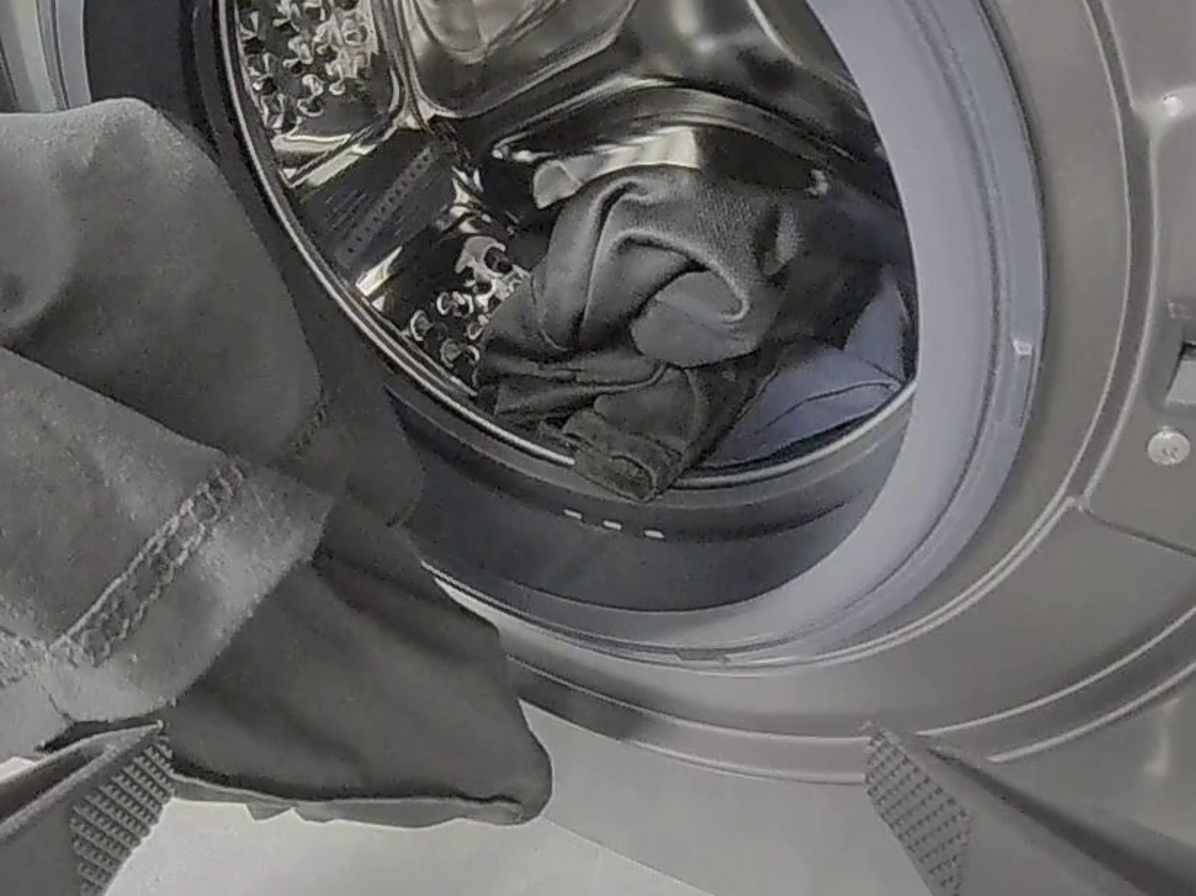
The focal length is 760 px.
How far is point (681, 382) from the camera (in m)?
0.34
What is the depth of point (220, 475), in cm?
11.9
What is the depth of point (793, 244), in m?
0.31
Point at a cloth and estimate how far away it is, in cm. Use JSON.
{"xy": [669, 292], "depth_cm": 32.6}
